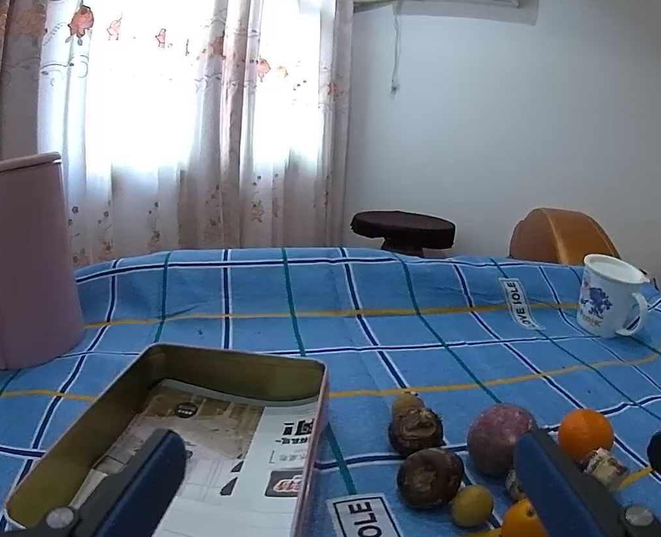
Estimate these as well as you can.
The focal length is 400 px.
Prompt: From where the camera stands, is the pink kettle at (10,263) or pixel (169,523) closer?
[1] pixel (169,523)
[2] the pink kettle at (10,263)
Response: [1] pixel (169,523)

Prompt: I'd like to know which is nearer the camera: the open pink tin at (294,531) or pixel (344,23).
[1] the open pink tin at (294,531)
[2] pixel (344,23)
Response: [1] the open pink tin at (294,531)

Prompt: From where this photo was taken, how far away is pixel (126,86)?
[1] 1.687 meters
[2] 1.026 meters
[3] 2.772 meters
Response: [2] 1.026 meters

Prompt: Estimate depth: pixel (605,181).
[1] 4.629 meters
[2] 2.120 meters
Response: [2] 2.120 meters

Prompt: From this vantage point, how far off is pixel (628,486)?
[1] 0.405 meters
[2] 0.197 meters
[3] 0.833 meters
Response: [2] 0.197 meters

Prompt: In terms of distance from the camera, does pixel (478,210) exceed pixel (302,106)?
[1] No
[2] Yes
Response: [2] Yes

